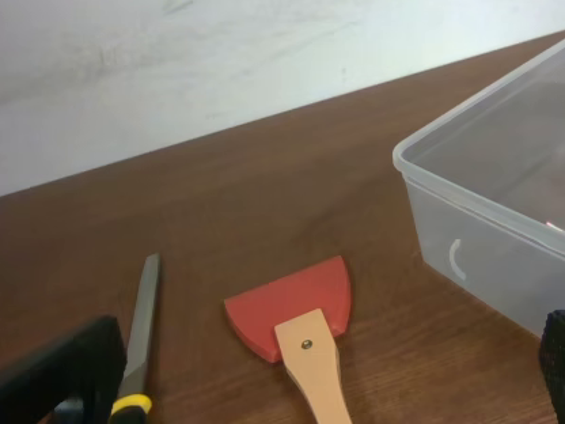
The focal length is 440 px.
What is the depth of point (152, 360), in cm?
31.6
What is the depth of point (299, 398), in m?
0.269
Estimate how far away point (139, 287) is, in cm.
38.0
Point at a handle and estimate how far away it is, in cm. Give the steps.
Position in the image: (308, 348)
Edge pixels: (294, 379), (339, 364)
Apparent size = √((339 − 294)² + (379 − 364)²) = 47 px
Actual size ≈ 2.9 cm
Distance from the camera = focal length × actual size / apparent size = 440 × 2.9 / 47 = 27.1 cm
